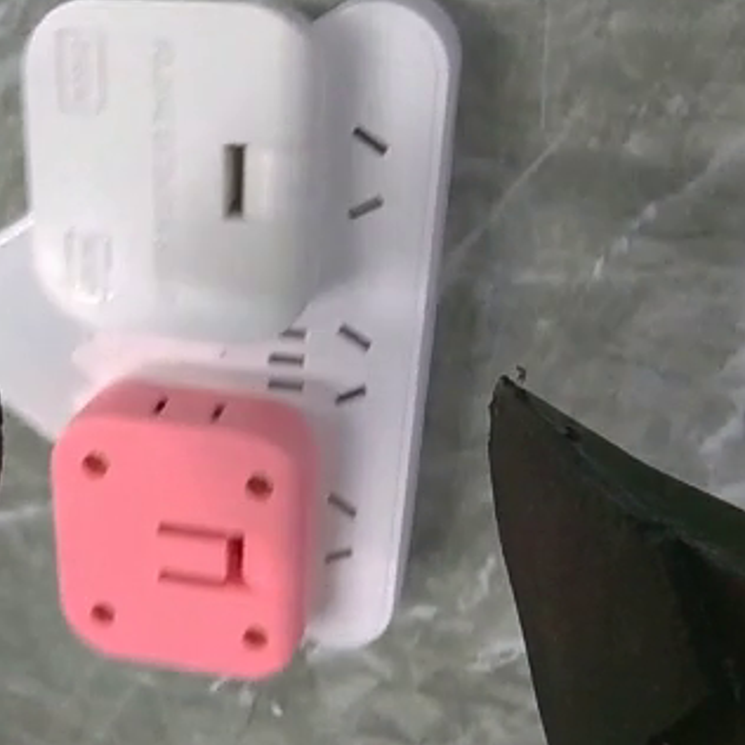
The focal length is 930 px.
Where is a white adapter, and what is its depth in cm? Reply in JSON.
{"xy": [173, 111], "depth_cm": 16.8}
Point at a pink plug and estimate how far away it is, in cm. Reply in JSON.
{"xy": [185, 484], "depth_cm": 19.5}
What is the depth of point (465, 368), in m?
0.222
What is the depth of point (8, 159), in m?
0.255
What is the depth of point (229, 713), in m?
0.291
